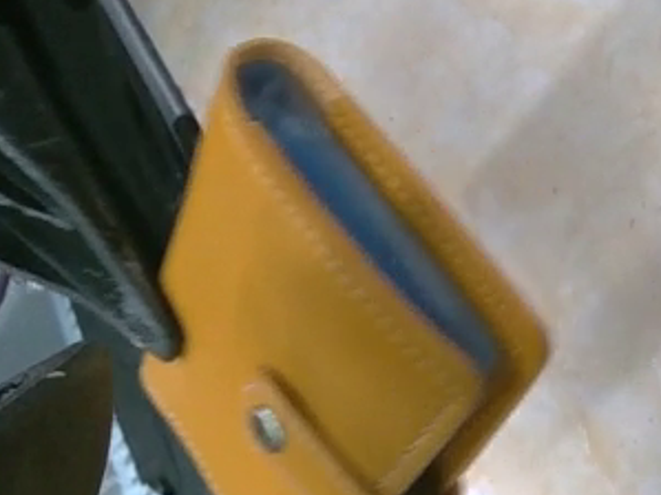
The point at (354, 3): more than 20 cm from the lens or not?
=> Yes.
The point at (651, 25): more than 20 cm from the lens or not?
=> Yes.
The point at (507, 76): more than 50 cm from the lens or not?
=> No.
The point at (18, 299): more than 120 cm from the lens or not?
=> No.
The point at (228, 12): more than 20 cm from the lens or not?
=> Yes.
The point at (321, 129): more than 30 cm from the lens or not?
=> No.
